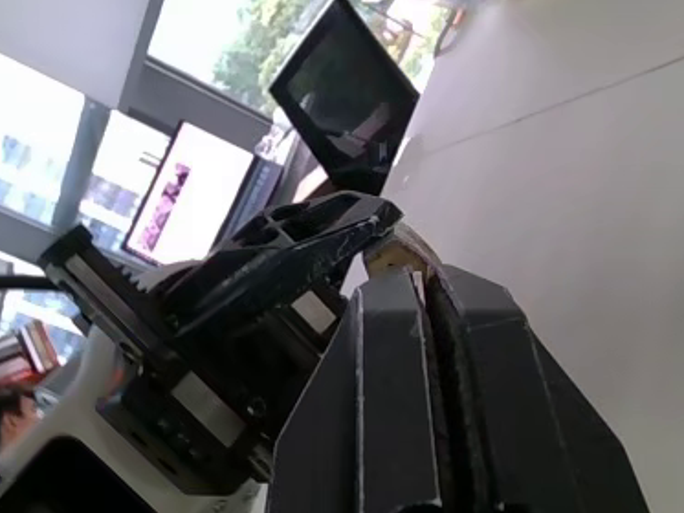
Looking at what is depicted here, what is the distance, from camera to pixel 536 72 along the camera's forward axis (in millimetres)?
513

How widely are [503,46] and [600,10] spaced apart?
15.1cm

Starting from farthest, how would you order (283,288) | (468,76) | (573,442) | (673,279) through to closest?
(468,76) → (673,279) → (283,288) → (573,442)

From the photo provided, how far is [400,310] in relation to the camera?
0.078m

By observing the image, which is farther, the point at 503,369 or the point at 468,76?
the point at 468,76

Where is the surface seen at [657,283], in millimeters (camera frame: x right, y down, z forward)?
(130, 11, 296)

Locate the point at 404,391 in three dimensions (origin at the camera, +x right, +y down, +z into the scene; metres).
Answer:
(0.006, 0.012, 0.067)

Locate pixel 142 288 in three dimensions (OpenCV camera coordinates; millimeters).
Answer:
(-47, 8, 174)

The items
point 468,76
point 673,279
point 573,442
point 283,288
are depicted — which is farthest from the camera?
point 468,76

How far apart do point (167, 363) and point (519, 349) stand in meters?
0.111

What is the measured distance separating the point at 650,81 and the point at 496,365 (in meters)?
0.347

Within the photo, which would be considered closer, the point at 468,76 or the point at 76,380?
the point at 76,380

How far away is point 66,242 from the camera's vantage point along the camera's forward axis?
168 mm

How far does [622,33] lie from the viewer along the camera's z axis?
0.418m

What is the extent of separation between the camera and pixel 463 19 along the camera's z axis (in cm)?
70.3

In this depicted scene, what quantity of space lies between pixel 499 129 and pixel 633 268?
24.4cm

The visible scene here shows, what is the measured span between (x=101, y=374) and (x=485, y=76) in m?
0.504

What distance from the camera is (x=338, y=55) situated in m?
1.135

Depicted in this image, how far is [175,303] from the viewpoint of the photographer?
173 mm

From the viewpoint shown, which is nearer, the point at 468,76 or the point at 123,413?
the point at 123,413

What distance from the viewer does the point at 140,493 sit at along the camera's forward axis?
16.4 centimetres

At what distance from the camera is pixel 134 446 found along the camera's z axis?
6.69 inches

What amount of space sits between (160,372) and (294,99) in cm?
113.1
